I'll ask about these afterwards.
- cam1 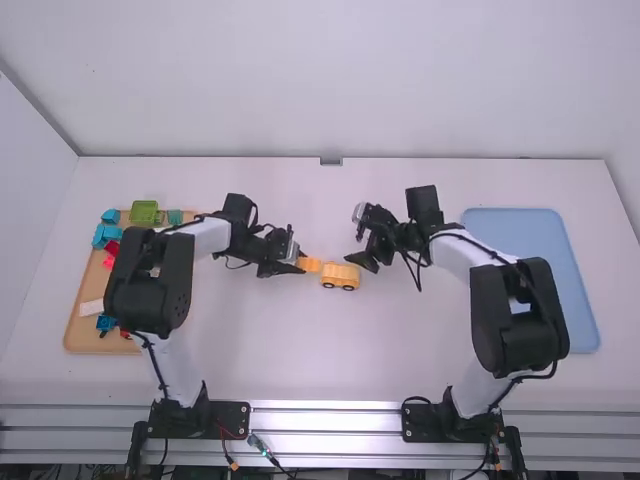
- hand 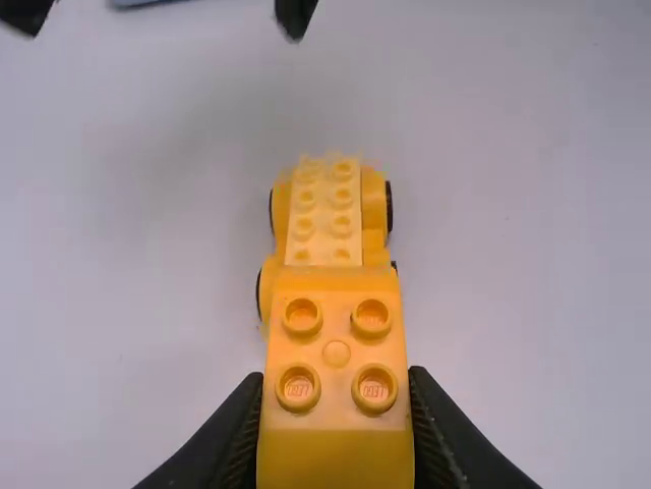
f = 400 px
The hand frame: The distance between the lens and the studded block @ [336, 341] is 0.091 m.
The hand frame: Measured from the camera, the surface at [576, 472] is 0.146 m away.
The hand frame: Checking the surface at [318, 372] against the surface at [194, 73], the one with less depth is the surface at [318, 372].
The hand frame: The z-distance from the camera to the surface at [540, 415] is 0.158 m.
